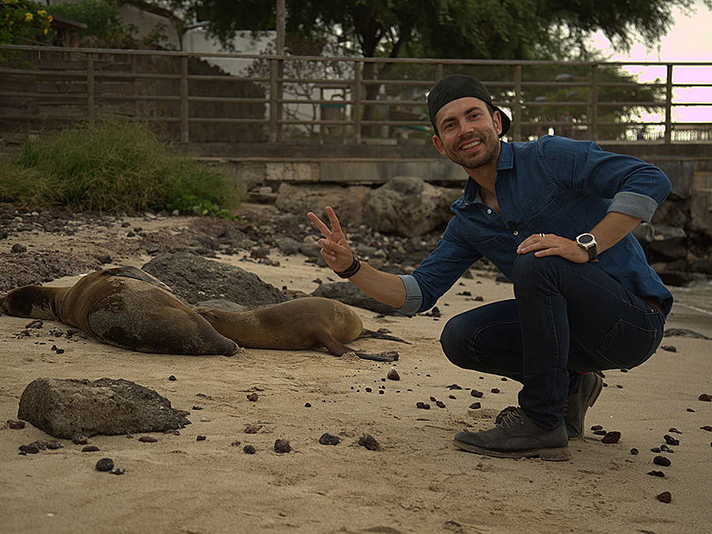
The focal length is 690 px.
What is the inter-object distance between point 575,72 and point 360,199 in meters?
20.6

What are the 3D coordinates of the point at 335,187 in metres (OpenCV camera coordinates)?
(-0.38, -1.45, 12.63)

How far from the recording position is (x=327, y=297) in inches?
230

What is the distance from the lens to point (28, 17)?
12.0m

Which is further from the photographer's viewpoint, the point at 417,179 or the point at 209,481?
the point at 417,179

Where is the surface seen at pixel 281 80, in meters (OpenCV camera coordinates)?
(-1.36, -3.40, 12.57)

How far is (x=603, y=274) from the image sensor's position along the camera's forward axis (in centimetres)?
274

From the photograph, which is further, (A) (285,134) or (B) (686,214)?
(A) (285,134)

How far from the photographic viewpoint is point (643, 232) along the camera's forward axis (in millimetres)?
12688

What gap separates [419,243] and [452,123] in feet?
26.6

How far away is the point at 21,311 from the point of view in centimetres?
449

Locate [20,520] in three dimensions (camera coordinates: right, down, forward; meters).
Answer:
(-0.91, 0.69, 1.87)

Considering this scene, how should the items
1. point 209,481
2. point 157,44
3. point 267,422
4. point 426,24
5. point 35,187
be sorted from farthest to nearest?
point 157,44, point 426,24, point 35,187, point 267,422, point 209,481

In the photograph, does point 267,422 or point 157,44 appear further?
point 157,44

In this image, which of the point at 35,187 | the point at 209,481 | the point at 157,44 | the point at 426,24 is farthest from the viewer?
the point at 157,44

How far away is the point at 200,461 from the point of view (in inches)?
95.0

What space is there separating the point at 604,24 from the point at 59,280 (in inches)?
672

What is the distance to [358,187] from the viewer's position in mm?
12609

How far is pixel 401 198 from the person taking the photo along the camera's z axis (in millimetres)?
11453

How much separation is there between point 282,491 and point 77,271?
3954 mm

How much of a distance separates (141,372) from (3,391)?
69cm

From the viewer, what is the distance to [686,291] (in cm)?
1130

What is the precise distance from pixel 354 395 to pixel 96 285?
1817mm
